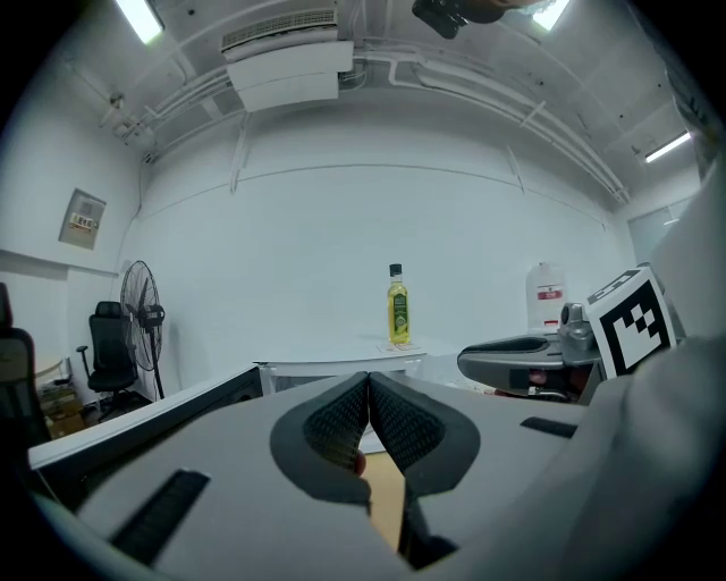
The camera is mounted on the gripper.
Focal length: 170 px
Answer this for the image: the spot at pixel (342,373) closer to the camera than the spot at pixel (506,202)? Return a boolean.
true

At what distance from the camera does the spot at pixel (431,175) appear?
~1150 mm

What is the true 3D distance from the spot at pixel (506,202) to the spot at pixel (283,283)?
~1923 mm

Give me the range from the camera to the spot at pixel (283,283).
~1011 mm

